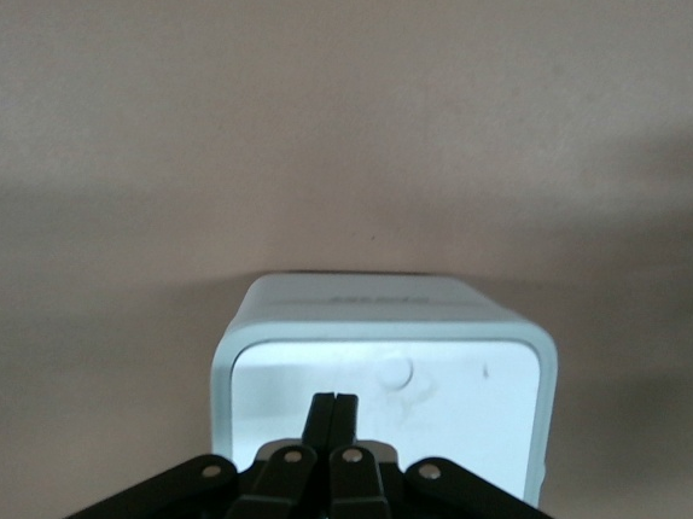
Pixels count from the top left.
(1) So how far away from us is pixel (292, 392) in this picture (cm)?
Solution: Approximately 18.4 cm.
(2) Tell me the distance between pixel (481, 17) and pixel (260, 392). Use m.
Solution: Approximately 0.246 m.
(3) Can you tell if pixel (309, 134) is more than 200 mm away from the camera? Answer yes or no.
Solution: Yes.
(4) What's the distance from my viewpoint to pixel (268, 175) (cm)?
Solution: Approximately 28.5 cm.
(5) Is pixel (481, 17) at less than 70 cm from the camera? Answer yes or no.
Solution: Yes.
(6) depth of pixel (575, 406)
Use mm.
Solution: Approximately 333 mm.
